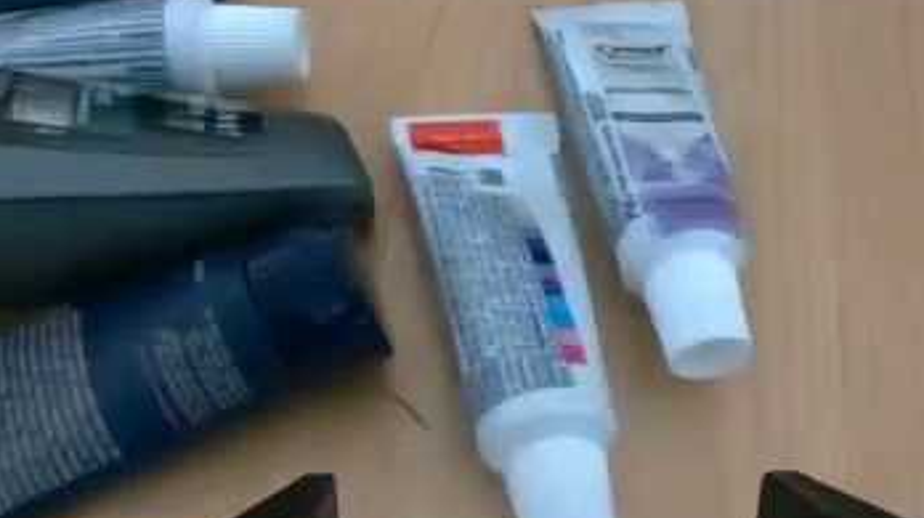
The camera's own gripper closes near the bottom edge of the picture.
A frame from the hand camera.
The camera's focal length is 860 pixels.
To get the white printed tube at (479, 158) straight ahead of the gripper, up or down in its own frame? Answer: Go up.
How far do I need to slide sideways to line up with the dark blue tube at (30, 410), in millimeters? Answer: Approximately 84 millimeters left.
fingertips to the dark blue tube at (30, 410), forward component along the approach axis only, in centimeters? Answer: 3.7 centimeters in the pointing direction.
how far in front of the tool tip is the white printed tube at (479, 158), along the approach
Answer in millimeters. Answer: 88 millimeters more.
